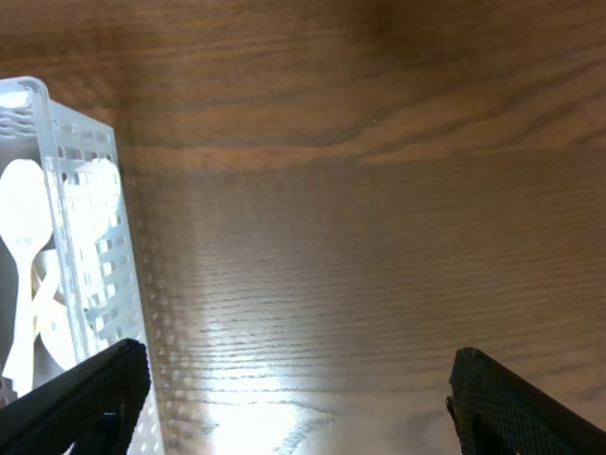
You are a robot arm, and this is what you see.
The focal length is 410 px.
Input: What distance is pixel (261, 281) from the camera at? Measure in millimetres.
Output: 285 millimetres
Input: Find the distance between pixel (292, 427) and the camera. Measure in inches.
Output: 11.7 inches
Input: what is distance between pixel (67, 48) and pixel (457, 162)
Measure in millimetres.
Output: 272 millimetres
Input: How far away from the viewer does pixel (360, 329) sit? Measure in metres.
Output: 0.288 metres
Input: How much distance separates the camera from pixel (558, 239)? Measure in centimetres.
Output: 27.9 centimetres
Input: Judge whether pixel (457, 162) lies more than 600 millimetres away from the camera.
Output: No
